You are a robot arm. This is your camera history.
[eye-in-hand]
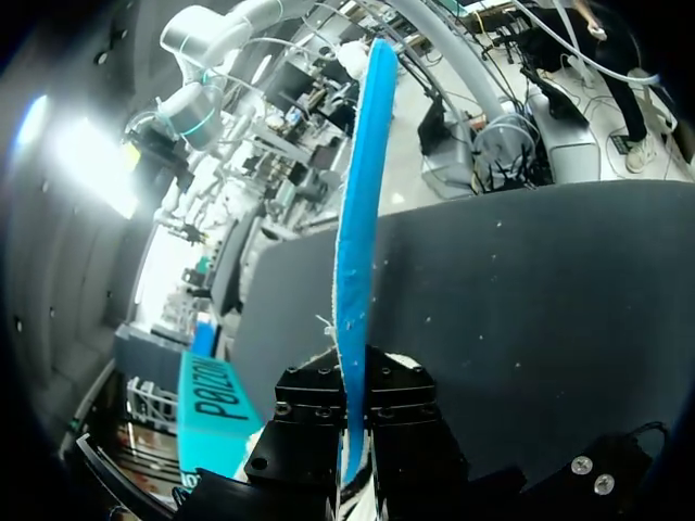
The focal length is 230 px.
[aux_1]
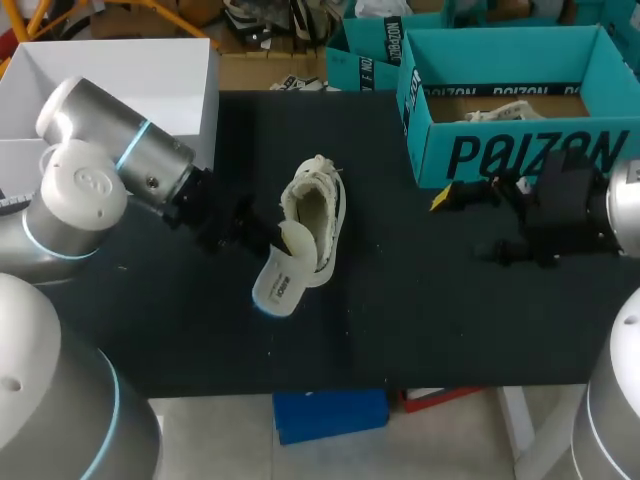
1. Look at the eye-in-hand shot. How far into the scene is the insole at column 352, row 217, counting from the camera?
The camera is 6.7 centimeters from the insole at column 352, row 217.
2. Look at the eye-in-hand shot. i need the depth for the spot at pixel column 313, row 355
28.9 centimeters from the camera.
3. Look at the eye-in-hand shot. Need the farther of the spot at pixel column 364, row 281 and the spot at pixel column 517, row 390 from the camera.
The spot at pixel column 517, row 390 is more distant.
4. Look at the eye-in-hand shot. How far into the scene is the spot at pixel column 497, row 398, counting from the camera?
I'd estimate 11.4 centimeters.
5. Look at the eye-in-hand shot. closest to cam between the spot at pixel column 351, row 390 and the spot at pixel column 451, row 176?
The spot at pixel column 351, row 390 is nearer the lens.
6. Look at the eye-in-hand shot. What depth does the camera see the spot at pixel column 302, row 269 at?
Its depth is about 41.0 centimeters.
